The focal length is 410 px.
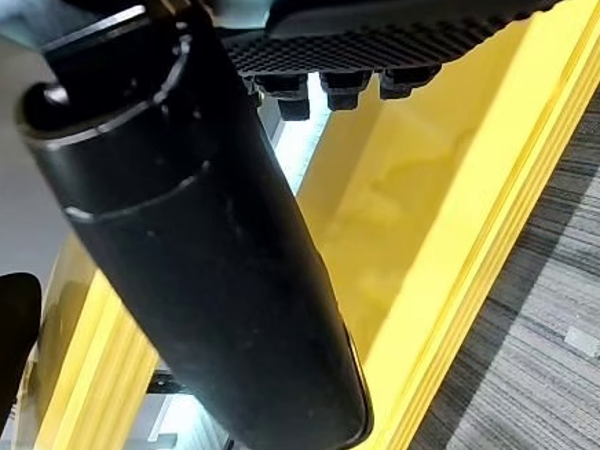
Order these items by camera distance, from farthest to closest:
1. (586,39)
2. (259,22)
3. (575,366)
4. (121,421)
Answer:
(575,366), (586,39), (121,421), (259,22)

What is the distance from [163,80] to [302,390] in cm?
5.5

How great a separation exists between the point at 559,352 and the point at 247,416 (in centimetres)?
63.4

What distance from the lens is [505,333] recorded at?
641mm

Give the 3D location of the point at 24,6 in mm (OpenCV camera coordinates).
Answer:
(-31, -25, 46)

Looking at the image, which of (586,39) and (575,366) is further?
(575,366)

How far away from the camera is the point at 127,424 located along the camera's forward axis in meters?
0.317

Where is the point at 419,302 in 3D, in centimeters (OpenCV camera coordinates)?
(13.4, 8.7, 47.2)

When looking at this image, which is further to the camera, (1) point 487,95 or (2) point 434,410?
(2) point 434,410

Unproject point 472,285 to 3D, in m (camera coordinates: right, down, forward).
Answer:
(0.174, 0.061, 0.421)

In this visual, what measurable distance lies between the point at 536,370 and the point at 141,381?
54.1cm

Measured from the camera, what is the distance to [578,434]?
53.1 centimetres

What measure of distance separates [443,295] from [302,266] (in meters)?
0.420

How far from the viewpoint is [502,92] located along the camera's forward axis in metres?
0.466

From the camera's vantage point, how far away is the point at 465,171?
0.475m

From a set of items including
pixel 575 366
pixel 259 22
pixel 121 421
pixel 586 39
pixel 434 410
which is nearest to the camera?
pixel 259 22

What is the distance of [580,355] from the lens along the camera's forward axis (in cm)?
55.3

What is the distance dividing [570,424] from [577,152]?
0.381m

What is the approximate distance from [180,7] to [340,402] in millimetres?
71

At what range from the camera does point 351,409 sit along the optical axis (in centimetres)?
8.5

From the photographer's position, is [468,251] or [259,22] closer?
[259,22]

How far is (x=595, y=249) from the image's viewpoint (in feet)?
1.870

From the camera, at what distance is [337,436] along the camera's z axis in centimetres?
8.5
